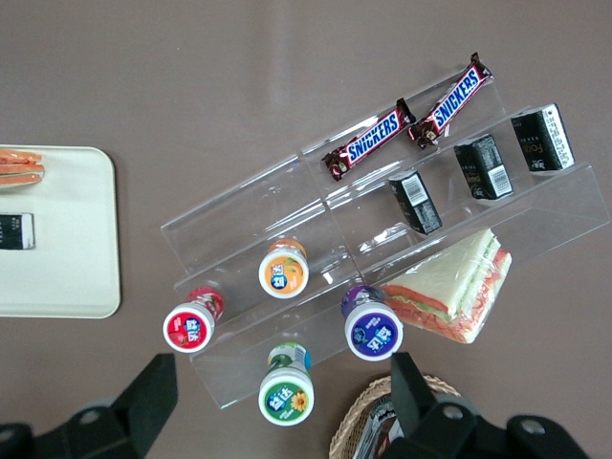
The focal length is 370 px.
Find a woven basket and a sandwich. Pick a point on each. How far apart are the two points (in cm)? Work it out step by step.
Woven basket: pixel (345, 442), depth ≈ 57.3 cm
Sandwich: pixel (445, 295), depth ≈ 33.5 cm
Gap in the image plane ≈ 28.1 cm
Depth gap = 57.3 − 33.5 = 23.8 cm
Straight-line distance = √(gap in the image plane² + depth gap²) = √(28.1² + 23.8²) = 36.8 cm
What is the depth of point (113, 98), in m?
0.543
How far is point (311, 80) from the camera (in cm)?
54.2
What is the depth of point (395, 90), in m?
0.544
